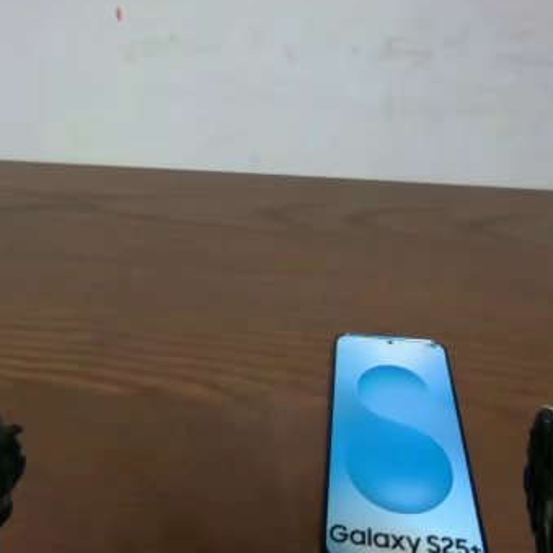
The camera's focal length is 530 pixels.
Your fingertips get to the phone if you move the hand 2.4 inches to the right, 5.8 inches down and 4.8 inches forward.
